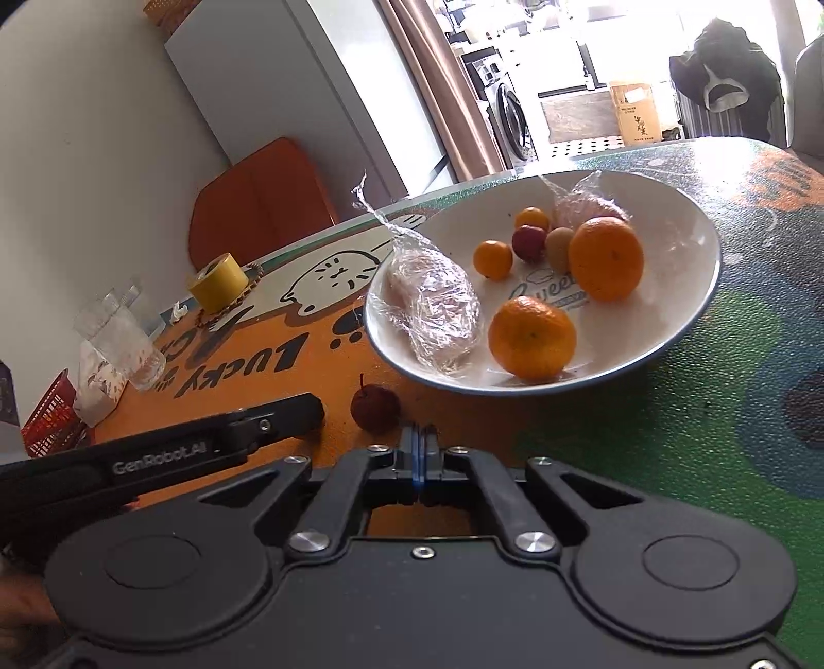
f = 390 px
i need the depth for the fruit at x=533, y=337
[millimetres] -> 154 millimetres.
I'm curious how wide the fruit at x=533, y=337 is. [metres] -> 0.039 metres.
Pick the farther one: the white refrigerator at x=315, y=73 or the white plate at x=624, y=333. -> The white refrigerator.
